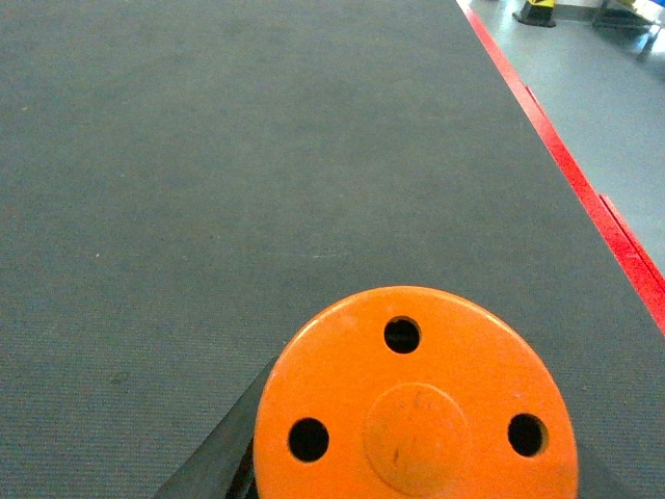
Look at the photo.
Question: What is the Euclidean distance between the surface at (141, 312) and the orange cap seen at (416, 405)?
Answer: 26.9 centimetres

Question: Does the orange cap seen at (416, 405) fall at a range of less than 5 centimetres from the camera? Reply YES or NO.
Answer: NO.

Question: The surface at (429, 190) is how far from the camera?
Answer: 41.8 centimetres.

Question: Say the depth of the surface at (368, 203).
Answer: That's 39.3 centimetres.

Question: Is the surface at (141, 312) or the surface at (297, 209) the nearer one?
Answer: the surface at (141, 312)

